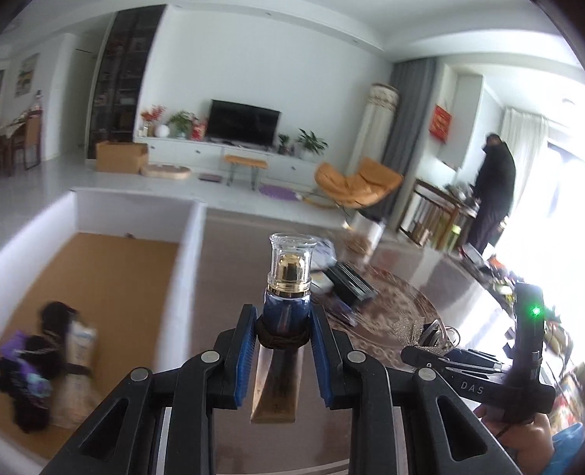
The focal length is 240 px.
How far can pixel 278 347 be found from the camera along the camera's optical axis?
0.321ft

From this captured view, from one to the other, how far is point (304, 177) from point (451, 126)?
2.021m

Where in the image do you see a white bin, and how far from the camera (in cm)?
(188,254), 30.5 cm

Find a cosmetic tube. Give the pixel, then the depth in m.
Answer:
(282,323), 0.099 m

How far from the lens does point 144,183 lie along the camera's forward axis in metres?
2.130

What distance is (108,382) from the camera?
0.570 feet

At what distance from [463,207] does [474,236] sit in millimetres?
363

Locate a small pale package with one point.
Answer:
[80,347]

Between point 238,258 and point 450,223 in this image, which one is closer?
point 238,258

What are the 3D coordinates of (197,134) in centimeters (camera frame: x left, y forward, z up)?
(116.6, 261.2, 131.0)

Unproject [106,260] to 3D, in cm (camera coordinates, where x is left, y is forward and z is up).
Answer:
(35.3, 35.1, -3.8)

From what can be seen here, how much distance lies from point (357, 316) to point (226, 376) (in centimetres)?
39.1

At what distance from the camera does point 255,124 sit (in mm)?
2723

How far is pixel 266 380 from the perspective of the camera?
0.326ft

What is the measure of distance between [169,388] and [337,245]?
632 millimetres

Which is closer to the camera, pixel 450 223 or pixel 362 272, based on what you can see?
pixel 362 272

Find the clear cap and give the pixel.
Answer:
(292, 259)

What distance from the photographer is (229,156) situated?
259.0cm

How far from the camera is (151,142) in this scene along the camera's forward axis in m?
2.437

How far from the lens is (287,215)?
7.344 ft
